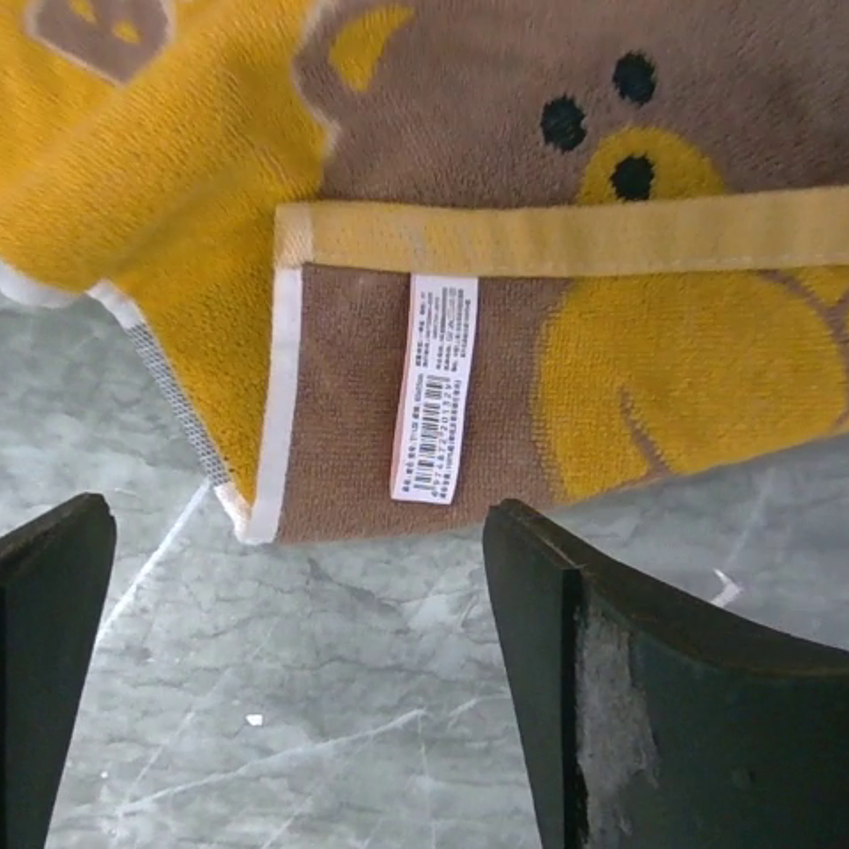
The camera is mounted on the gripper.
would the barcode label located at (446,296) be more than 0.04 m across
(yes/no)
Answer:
No
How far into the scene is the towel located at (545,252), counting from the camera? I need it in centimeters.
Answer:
17.4
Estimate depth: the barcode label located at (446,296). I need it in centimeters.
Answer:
17.5
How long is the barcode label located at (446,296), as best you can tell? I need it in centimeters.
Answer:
5.2
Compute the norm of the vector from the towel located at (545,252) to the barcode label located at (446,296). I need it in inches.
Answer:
1.0
